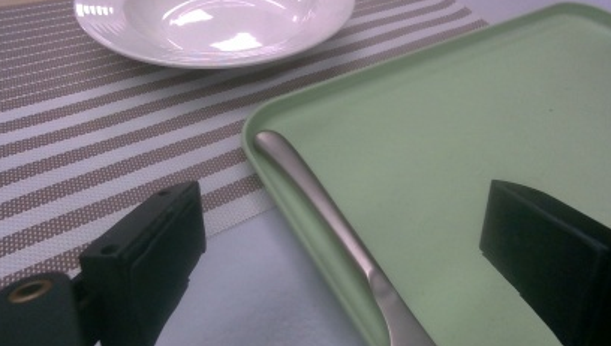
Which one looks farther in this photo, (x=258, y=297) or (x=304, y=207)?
(x=304, y=207)

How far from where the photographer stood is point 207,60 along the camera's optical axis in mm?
205

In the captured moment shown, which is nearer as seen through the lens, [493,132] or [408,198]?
[408,198]

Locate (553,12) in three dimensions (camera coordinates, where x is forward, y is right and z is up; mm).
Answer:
(317, 246, 159)

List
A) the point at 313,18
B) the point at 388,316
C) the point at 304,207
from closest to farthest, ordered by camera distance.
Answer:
the point at 388,316, the point at 304,207, the point at 313,18

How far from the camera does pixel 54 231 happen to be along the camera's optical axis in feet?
0.529

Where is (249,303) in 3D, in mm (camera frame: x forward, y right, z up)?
(147, -25, -59)

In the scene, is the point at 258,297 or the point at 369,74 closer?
the point at 258,297

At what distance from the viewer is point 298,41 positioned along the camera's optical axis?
233 mm

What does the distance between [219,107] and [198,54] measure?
0.038m

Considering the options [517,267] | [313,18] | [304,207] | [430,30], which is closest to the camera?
[517,267]

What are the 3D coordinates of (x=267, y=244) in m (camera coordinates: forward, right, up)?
(0.164, -0.019, -0.036)

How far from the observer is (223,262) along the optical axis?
15.7 centimetres

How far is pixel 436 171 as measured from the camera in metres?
0.195

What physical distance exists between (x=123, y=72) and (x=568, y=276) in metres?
0.273

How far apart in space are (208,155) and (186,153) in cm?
1.3

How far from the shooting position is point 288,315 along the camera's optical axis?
0.475 ft

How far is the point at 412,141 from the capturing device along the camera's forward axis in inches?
8.19

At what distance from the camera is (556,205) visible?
0.075 metres

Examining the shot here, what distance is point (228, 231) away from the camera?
0.548 feet

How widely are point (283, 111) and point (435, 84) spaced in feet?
0.394

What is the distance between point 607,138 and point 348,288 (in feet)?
0.706

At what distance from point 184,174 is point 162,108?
6.0 centimetres
